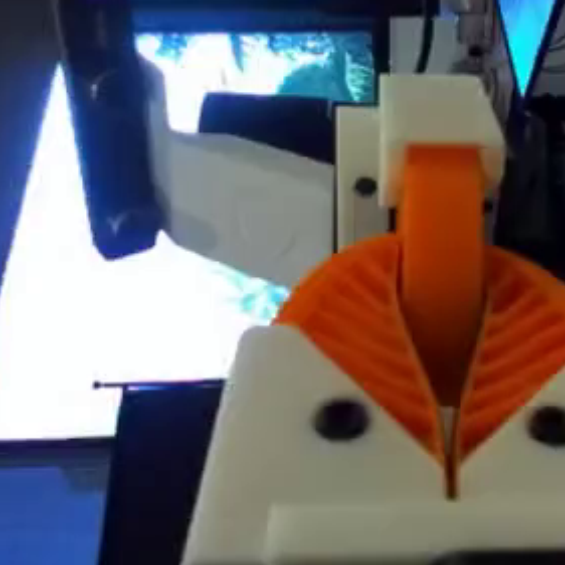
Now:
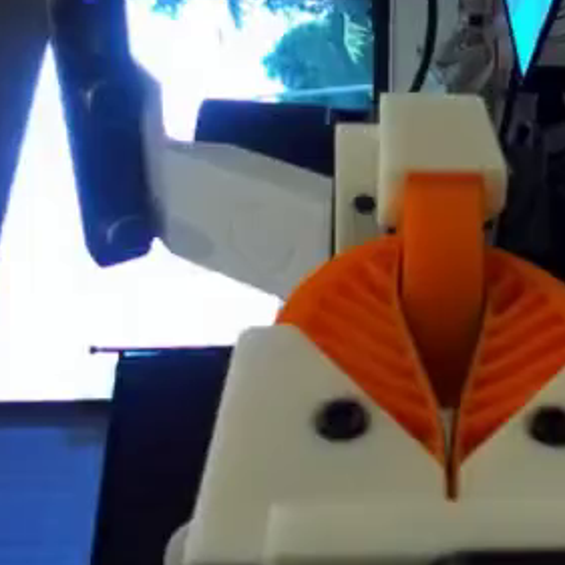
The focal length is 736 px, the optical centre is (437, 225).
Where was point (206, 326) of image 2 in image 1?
[205, 357]
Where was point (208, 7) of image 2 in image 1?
[211, 49]
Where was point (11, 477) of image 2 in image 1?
[13, 518]
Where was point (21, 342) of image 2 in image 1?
[24, 380]
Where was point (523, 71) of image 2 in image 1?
[522, 96]
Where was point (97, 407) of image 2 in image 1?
[100, 445]
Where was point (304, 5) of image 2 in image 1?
[306, 46]
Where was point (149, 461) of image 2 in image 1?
[153, 497]
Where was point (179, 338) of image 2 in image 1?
[184, 374]
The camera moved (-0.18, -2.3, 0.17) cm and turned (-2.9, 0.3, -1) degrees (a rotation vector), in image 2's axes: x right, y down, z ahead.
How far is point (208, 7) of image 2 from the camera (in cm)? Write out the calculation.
Match in image 1: (211, 49)
Lens distortion: small
Corrected for the turn = (211, 49) rotated by (2.9, -0.3, 1) degrees = (207, 5)
Shift in y = 5 - 7 = -2 px, too small to triangulate
Estimated depth ≈ 321.0 cm
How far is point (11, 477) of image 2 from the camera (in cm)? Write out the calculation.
Match in image 1: (13, 518)
Lens distortion: small
Corrected for the turn = (13, 518) rotated by (2.9, -0.3, 1) degrees = (11, 469)
Shift in y = 469 - 477 = -8 px, too small to triangulate
Estimated depth ≈ 221.4 cm
